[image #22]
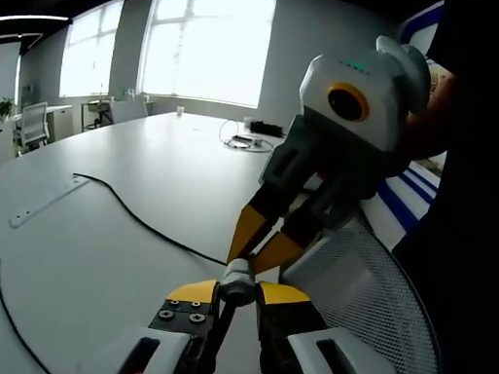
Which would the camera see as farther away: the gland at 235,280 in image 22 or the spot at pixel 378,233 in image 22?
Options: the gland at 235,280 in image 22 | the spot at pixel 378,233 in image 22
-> the spot at pixel 378,233 in image 22
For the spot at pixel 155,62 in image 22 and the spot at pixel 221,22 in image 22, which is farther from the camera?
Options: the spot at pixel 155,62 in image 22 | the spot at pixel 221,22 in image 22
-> the spot at pixel 155,62 in image 22
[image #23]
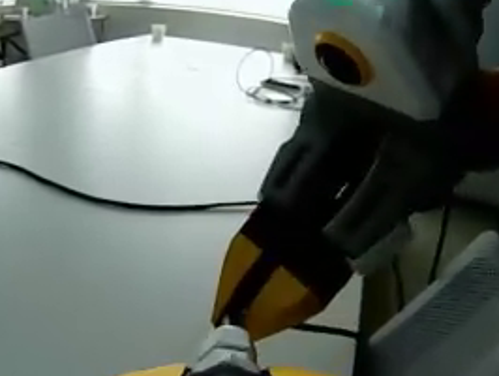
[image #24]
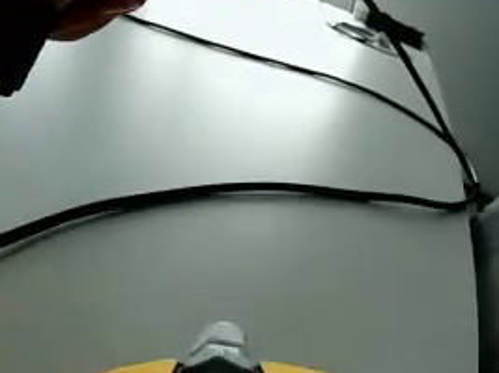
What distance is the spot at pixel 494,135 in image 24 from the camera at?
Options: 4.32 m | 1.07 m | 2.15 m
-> 2.15 m
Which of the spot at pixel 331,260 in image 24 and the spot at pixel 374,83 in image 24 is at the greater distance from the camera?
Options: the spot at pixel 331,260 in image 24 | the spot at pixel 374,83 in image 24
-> the spot at pixel 374,83 in image 24
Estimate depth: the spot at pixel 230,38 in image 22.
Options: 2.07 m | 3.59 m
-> 2.07 m
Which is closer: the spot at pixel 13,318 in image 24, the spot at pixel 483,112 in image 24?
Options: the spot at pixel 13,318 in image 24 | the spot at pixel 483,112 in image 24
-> the spot at pixel 13,318 in image 24
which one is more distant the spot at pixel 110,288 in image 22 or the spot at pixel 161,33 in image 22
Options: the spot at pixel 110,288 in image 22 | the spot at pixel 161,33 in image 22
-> the spot at pixel 161,33 in image 22
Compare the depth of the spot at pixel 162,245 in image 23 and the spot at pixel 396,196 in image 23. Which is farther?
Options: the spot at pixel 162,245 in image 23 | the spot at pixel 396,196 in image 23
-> the spot at pixel 162,245 in image 23
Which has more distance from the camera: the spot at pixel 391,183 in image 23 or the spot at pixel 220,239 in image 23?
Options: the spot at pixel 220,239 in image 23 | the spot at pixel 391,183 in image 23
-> the spot at pixel 220,239 in image 23
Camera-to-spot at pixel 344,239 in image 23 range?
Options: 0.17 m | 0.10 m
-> 0.17 m
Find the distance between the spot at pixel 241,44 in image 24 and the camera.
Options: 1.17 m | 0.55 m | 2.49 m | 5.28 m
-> 0.55 m
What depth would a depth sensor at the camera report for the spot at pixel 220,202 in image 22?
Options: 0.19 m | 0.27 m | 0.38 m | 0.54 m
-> 0.54 m
